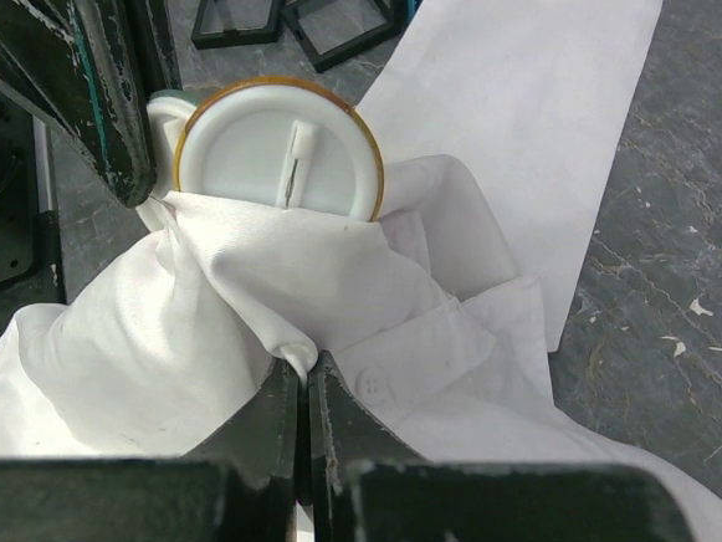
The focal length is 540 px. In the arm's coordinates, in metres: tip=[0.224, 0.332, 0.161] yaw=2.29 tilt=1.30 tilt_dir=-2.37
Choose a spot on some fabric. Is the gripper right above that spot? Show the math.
Fabric: pixel (502, 87)
Spot straight below the gripper: (305, 360)
Gap right in the picture ≈ 0.102 m
Gap up in the picture ≈ 0.224 m
Picture right, in the arm's axes = (cos(yaw), sin(yaw)) = (cos(2.29), sin(2.29)) = (-0.659, 0.752)
Picture up, in the arm's axes = (-sin(yaw), cos(yaw)) = (-0.752, -0.659)
Move = gap right × picture right + gap up × picture up = 0.102 × (-0.659, 0.752) + 0.224 × (-0.752, -0.659) = (-0.236, -0.071) m
Goal = tip + move = (0.224, 0.332) + (-0.236, -0.071) = (-0.012, 0.261) m
Length of the move = √((-0.236)² + (-0.071)²) = 0.246 m
Lined up (within 0.02 m)? 0.246 ≥ 0.02, so no
